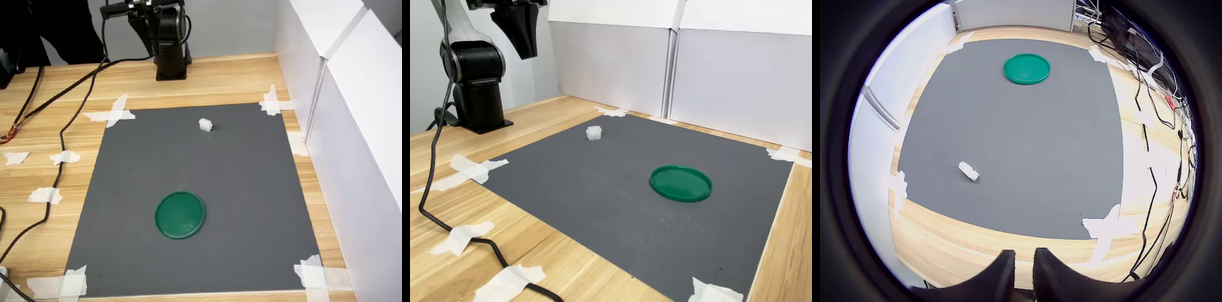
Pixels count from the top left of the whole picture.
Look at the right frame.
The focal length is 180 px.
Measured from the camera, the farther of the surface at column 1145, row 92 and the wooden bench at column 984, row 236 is the surface at column 1145, row 92.
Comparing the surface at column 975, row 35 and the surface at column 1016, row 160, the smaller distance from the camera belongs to the surface at column 1016, row 160.
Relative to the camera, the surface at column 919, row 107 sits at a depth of 28.0 centimeters.
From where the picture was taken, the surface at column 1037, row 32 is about 33.4 centimeters away.
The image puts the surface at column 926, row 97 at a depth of 28.5 centimeters.
